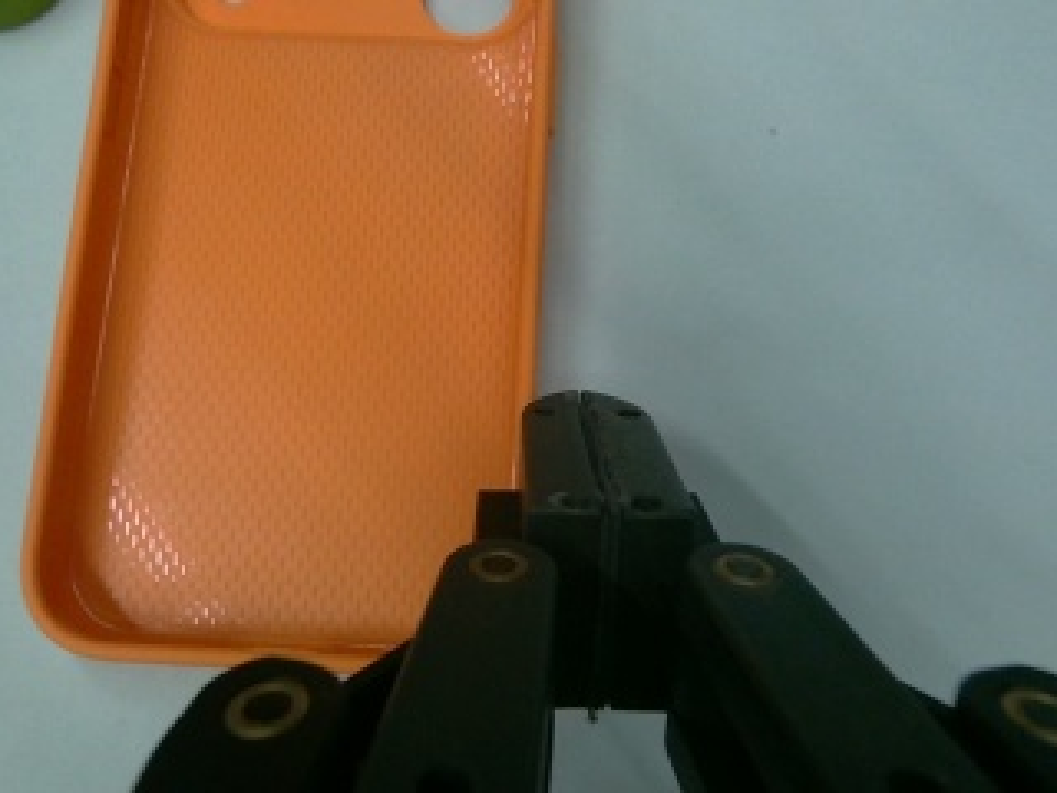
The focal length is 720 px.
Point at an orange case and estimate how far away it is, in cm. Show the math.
Position in the image: (292, 381)
Opposite edges: (62, 313), (534, 343)
Size in the image = √((534 - 62)² + (343 - 313)²) = 473 px
Real size ≈ 7.7 cm
Depth = focal length × real size / size in the image = 720 × 7.7 / 473 = 11.7 cm
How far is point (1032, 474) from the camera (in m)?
0.116
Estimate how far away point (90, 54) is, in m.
0.132
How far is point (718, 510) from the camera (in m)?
0.116
